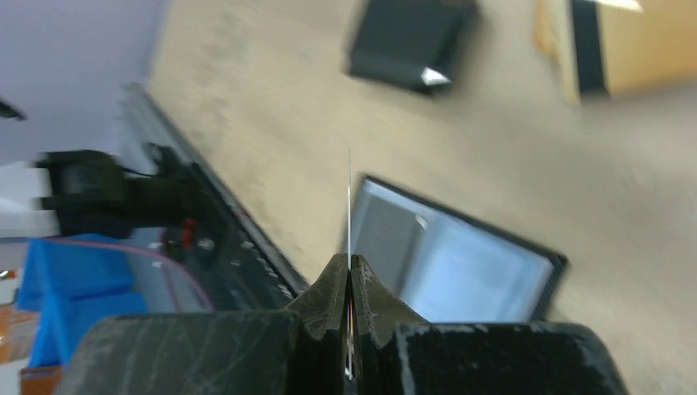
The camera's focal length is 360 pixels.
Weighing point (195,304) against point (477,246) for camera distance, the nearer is point (477,246).
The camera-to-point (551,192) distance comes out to 21 cm.
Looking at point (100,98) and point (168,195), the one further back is point (100,98).
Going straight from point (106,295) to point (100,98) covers 33 cm.
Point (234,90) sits 42 cm from the camera.
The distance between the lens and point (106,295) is 54 cm.
